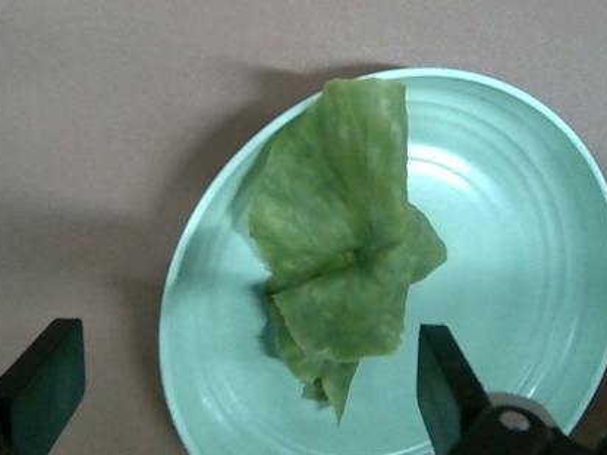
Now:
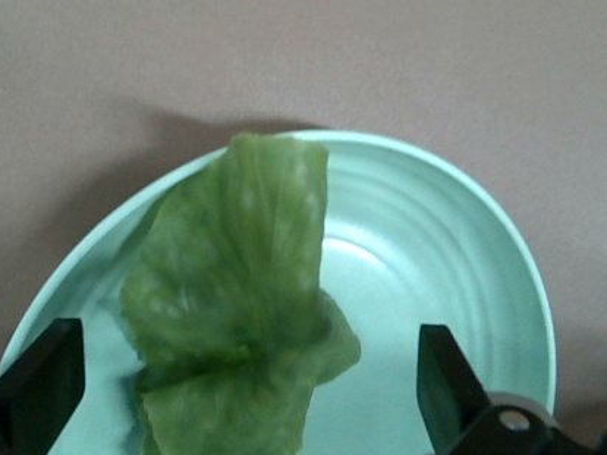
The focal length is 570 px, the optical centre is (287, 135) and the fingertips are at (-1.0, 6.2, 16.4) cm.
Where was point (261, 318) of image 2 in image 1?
[363, 226]
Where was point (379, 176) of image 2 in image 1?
[450, 103]
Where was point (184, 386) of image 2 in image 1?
[305, 286]
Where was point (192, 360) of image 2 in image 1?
[309, 266]
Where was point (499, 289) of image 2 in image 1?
[567, 194]
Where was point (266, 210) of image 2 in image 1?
[359, 139]
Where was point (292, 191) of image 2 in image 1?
[379, 121]
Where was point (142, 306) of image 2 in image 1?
[266, 225]
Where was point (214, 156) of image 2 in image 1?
[312, 100]
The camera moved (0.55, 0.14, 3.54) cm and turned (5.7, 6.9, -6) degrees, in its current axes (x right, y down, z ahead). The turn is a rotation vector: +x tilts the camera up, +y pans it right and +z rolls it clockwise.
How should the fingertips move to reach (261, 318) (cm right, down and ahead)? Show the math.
Match in image 1: (363, 226)
Lens distortion: small
Corrected for the turn = (363, 226) rotated by (-5.7, -6.9, 6) degrees = (282, 288)
Parallax in y = 288 − 318 = -30 px
Pixels from centre = 288 − 135 = 153 px
Depth = (focal length × move down − pixels from centre × move ahead) / parallax = (570 × 0.14 − 153 × 3.54) / (-30) = (79.8 − 541.62) / (-30) = -461.82 / (-30) = 15.4 cm
Right of the camera = (x − centre x) × depth / focal length = (261 − 287) × 15.4 / 570 = -0.7 cm
Down from the camera = (y − centre y) × depth / focal length = (318 − 135) × 15.4 / 570 = 4.9 cm
Offset = (right, down, depth) − fingertips = (-0.7, 4.9, 15.4) − (-1.0, 6.2, 16.4) = (0.3, -1.3, -1.0) cm
Would closing now pinch that exact spot? maybe
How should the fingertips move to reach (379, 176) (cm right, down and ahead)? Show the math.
Match in image 1: (450, 103)
Lens distortion: small
Corrected for the turn = (450, 103) rotated by (-5.7, -6.9, 6) degrees = (377, 173)
Parallax in y = 173 − 176 = -3 px, too small to triangulate
Estimated depth ≈ 19.2 cm
Right of the camera = (x − centre x) × depth / focal length = (379 − 287) × 19.2 / 570 = 3.1 cm
Down from the camera = (y − centre y) × depth / focal length = (176 − 135) × 19.2 / 570 = 1.4 cm
Offset = (right, down, depth) − fingertips = (3.1, 1.4, 19.2) − (-1.0, 6.2, 16.4) = (4.1, -4.8, 2.8) cm
Would closing now pinch that exact spot? no
